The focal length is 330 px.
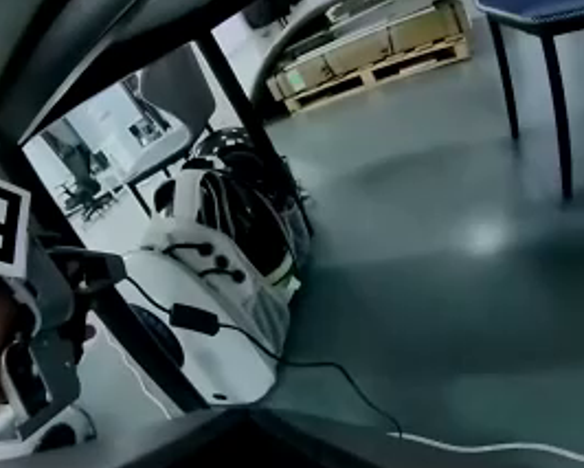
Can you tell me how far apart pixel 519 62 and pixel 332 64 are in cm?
104.9

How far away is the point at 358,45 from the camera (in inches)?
72.87

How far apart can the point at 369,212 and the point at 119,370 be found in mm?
1020

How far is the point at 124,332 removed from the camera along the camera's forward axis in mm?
415

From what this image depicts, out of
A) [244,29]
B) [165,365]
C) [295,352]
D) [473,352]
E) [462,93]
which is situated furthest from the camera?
[244,29]

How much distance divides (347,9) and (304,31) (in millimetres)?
317

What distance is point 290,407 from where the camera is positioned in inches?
25.50

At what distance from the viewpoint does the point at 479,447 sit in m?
0.445

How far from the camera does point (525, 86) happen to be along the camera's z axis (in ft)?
3.902

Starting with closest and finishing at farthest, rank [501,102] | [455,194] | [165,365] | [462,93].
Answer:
[165,365] < [455,194] < [501,102] < [462,93]

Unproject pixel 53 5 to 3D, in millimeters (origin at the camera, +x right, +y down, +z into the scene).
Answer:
(-152, -156, 164)

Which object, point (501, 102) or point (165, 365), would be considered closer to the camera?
point (165, 365)

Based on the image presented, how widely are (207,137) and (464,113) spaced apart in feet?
3.281

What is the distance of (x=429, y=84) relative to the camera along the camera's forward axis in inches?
63.86

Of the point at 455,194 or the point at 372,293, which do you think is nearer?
the point at 372,293

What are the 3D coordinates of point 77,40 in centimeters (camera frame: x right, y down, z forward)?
(-14.3, -13.6, 18.3)

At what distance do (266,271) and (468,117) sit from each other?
1002 millimetres

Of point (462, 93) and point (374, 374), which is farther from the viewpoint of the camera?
point (462, 93)

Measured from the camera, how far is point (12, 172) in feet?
0.964

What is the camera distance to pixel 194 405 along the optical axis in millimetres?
510

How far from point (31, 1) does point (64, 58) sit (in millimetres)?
49

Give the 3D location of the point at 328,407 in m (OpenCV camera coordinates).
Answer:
(0.078, 0.343, 0.615)

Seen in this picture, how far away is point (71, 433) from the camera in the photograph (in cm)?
64.1
